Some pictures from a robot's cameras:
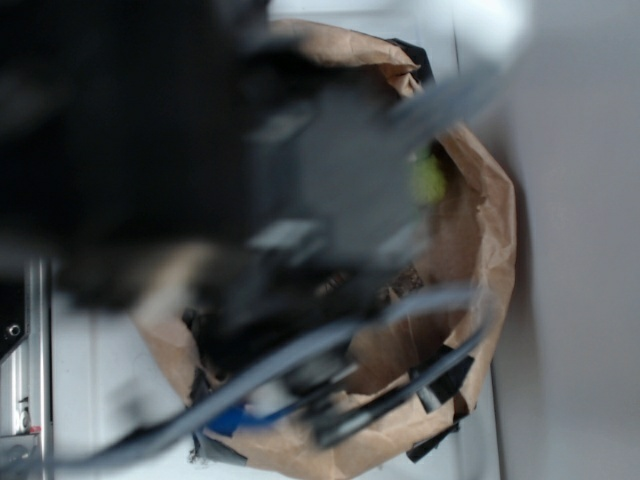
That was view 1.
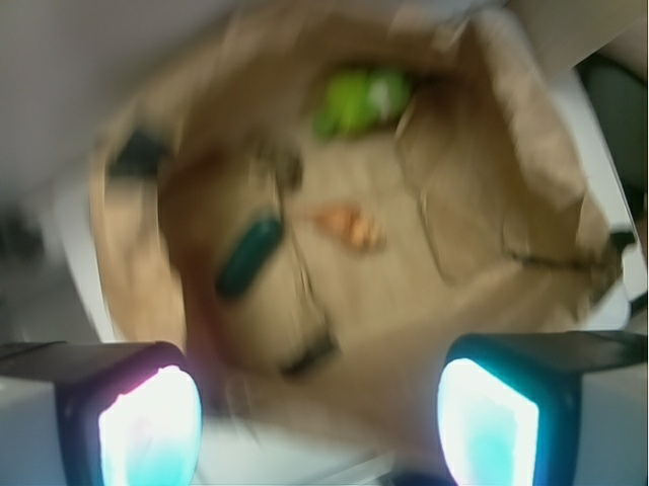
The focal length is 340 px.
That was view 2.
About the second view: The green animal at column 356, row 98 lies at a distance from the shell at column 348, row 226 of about 87 millimetres.
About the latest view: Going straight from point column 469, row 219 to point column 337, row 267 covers 110 millimetres.
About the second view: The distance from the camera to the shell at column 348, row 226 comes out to 235 millimetres.
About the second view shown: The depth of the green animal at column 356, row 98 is 225 millimetres.
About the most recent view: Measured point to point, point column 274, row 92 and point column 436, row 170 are 136 millimetres apart.
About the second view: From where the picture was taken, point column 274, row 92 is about 238 millimetres away.
